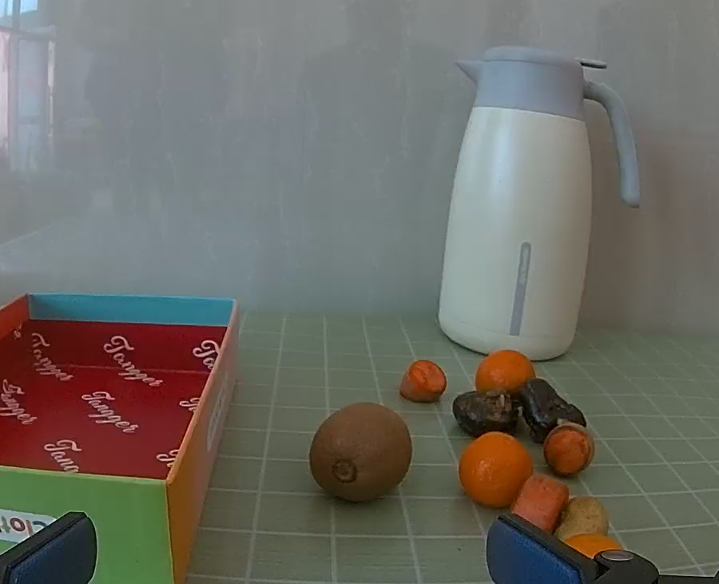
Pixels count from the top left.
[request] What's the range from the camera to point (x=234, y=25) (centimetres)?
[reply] Around 54.5 cm.
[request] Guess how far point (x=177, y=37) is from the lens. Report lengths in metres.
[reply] Around 0.544 m.
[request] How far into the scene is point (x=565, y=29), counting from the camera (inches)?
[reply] Around 22.0 in.
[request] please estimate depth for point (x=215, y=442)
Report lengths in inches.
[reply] Around 11.9 in.
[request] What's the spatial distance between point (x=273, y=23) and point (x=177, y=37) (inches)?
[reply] Around 3.8 in.
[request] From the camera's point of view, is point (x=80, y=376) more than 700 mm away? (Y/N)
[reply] N.
